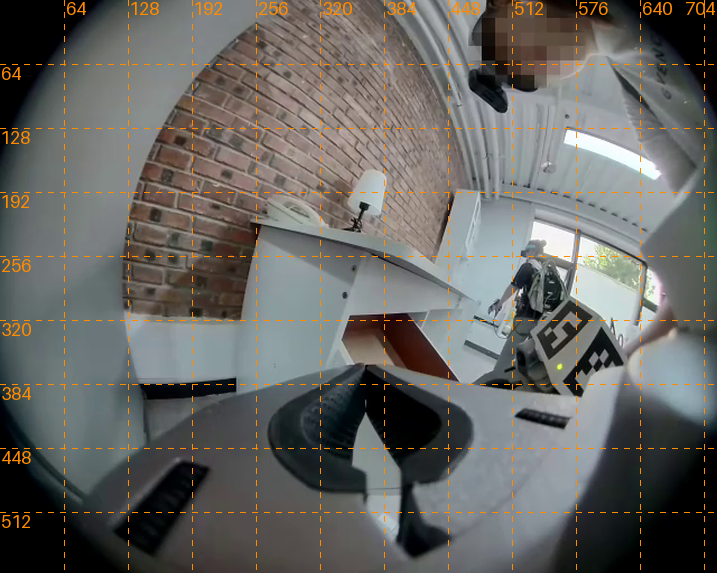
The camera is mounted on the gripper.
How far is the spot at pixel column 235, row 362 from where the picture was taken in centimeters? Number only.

56.7

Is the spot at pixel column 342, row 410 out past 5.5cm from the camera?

Yes.

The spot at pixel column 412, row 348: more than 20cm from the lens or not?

Yes.

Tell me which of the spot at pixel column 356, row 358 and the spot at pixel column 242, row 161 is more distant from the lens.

spot at pixel column 242, row 161

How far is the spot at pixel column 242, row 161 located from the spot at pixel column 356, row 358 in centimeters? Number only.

67.3

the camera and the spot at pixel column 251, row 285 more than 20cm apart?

Yes.

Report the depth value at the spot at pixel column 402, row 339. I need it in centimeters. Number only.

44.8

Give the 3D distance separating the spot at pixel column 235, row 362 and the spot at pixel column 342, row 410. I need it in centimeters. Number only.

74.3

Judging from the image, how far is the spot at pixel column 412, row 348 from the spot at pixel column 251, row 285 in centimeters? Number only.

48.8

